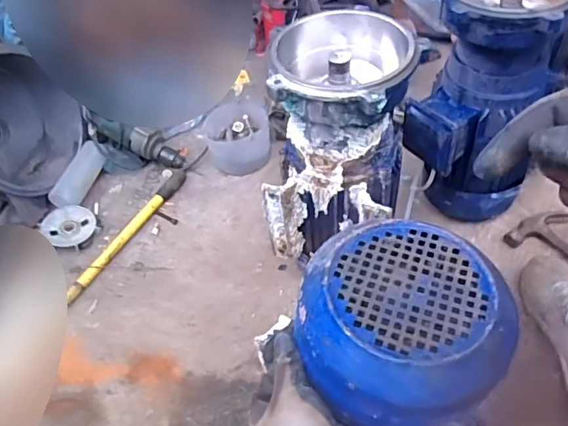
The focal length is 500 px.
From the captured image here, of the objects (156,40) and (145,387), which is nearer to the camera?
(145,387)

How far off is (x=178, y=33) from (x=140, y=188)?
0.584m

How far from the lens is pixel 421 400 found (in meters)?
0.374

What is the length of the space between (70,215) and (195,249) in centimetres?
28.6

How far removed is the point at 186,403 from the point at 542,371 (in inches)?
22.64

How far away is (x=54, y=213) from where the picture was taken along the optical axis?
1080mm

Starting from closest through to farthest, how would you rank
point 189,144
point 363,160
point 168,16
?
point 363,160
point 189,144
point 168,16

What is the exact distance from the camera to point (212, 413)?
0.814 m

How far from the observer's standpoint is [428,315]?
402mm

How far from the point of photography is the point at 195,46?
155.5 cm

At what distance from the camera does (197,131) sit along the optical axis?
1.290 m

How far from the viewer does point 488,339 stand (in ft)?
1.264

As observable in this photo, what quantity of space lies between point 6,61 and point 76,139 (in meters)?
0.230

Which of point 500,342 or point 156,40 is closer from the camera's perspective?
point 500,342

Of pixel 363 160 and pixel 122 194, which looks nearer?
pixel 363 160

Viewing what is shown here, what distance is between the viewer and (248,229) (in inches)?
42.15

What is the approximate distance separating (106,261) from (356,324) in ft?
2.457

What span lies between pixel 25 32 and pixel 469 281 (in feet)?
4.714

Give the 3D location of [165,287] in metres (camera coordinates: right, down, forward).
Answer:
(-0.229, 0.144, 0.976)

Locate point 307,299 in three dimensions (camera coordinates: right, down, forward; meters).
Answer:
(0.020, 0.074, 0.429)

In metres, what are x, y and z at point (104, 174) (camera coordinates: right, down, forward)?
(-0.422, -0.092, 1.187)

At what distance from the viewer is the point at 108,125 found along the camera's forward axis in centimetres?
117.2

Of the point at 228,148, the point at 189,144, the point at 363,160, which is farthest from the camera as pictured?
the point at 189,144
